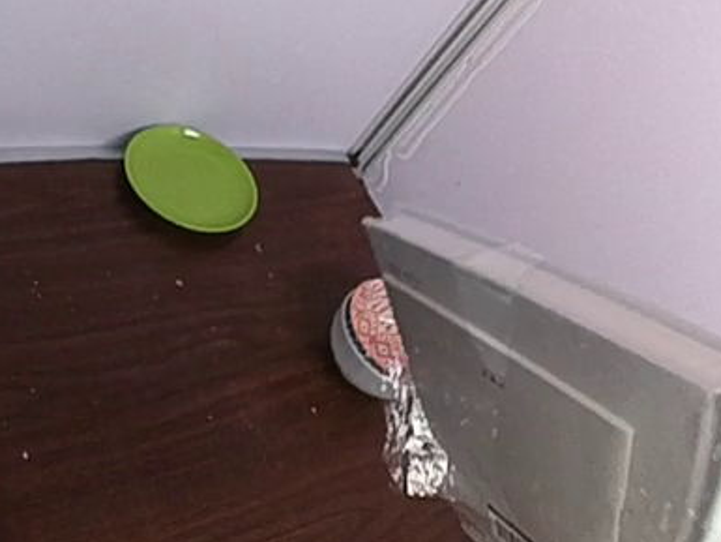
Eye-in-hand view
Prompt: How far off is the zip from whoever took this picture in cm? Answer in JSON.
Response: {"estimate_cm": null}

Prompt: Depth of the spot at pixel <64, 150> from the viewer in cm? Answer in JSON.
Response: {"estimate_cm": 58.6}

Prompt: Not the pixel distance, the real one: how far is the spot at pixel <64, 284> from the spot at pixel <587, 143> in cm? Answer in JSON.
Response: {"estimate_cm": 57.3}

